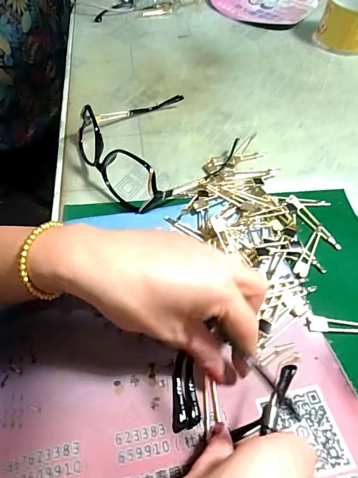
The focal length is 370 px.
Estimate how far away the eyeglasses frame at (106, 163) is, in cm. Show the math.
Endpoints: (80, 125), (231, 161)
Physical size ~ 17.1 cm
Apparent size = sqrt((231 - 80)**2 + (161 - 125)**2) = 155 px
Distance from the camera = focal length * physical size / apparent size = 370 * 17.1 / 155 = 40.8 cm
